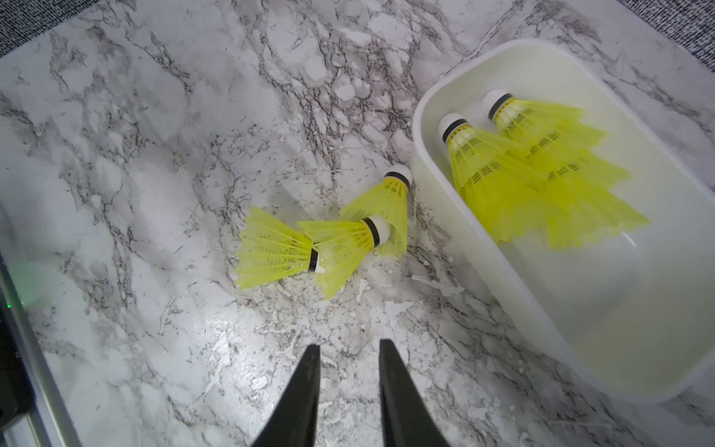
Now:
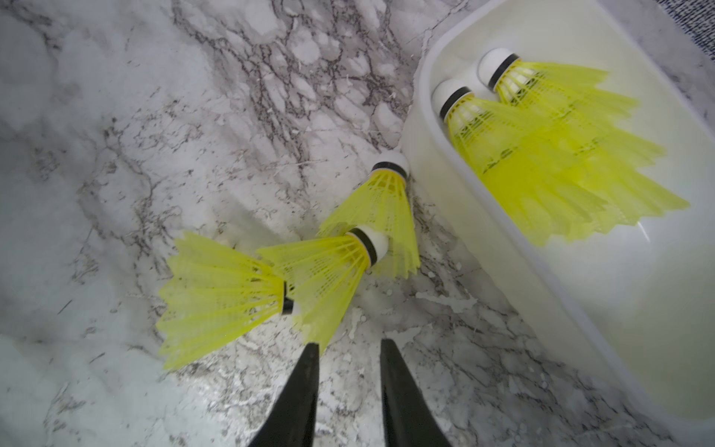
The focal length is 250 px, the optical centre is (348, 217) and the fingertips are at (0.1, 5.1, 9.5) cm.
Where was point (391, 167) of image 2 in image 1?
[397, 176]
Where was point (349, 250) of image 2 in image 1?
[361, 236]
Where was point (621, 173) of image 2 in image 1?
[588, 191]
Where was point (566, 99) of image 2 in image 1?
[545, 131]
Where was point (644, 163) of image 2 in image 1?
[608, 183]
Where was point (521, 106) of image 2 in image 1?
[510, 135]
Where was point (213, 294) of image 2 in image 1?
[266, 253]
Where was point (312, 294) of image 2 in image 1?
[333, 264]
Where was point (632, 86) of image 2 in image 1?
[604, 121]
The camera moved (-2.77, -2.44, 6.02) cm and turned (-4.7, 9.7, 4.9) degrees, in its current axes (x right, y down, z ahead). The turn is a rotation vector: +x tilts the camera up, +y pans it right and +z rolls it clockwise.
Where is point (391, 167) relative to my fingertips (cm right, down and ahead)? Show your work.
Same point in image 1: (397, 176)
Lens distortion: small
With the camera's turn undone = (397, 176) rotated by (4.7, -9.7, -4.9) degrees = (350, 153)
Shift in x = 350 − 391 = -41 px
Pixels from centre = 350 − 348 = 2 px
Depth = (focal length × move right − pixels from centre × move ahead) / shift = (250 × (-2.77) − 2 × 6.02) / (-41) = (-692.5 − 12.04) / (-41) = -704.54 / (-41) = 17.2 cm
Right of the camera ≈ 2.9 cm
Down from the camera ≈ -3.2 cm
Offset = (right, down, depth) − fingertips = (2.9, -3.2, 17.2) − (0.1, 5.1, 9.5) = (2.8, -8.3, 7.7) cm
Between the fingers? no
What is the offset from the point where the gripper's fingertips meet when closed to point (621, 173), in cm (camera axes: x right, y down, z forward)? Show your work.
Same point in image 1: (588, 191)
Lens distortion: small
With the camera's turn undone = (588, 191) rotated by (4.7, -9.7, -4.9) degrees = (517, 158)
Shift in x = 517 − 621 = -104 px
Pixels from centre = 517 − 348 = 169 px
Depth = (focal length × move right − pixels from centre × move ahead) / shift = (250 × (-2.77) − 169 × 6.02) / (-104) = (-692.5 − 1017.38) / (-104) = -1709.88 / (-104) = 16.4 cm
Right of the camera ≈ 18.0 cm
Down from the camera ≈ -2.7 cm
Offset = (right, down, depth) − fingertips = (18.0, -2.7, 16.4) − (0.1, 5.1, 9.5) = (17.9, -7.8, 6.9) cm
Between the fingers? no
